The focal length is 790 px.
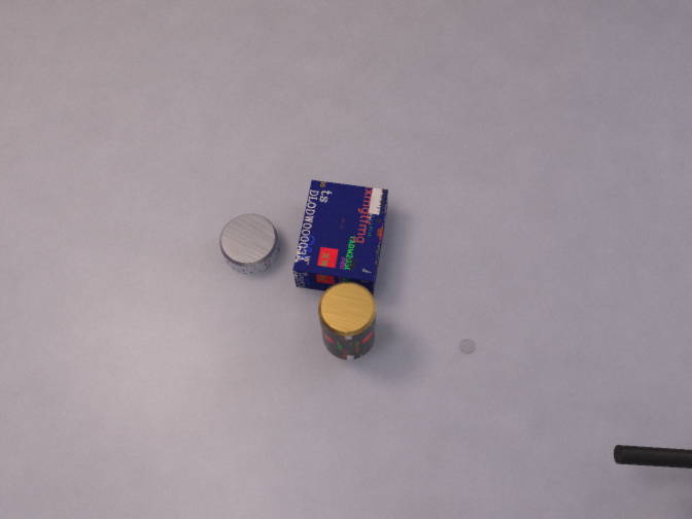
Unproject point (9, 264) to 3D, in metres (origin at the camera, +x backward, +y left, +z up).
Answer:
(-1.170, 0.499, -0.007)

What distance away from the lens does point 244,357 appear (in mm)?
1100

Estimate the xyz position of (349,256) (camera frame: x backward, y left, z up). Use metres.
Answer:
(-1.091, -0.005, 0.004)

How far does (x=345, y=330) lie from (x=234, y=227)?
258 mm

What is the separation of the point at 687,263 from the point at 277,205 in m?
0.602

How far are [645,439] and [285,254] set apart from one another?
0.551 meters

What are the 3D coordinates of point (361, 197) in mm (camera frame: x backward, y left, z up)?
(-1129, -23, 89)

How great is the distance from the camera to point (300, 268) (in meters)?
1.086

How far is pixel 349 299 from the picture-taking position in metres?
1.014

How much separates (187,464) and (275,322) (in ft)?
0.739

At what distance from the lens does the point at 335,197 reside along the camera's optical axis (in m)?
1.130

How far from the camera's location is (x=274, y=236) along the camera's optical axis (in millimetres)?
1138

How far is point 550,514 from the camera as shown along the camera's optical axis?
100.4 centimetres

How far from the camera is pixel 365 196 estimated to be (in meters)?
1.130

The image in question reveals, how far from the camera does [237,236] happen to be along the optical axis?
113.9 cm

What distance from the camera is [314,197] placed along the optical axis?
1.131 metres

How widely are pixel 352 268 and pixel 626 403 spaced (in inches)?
16.04

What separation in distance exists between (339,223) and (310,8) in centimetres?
45.2
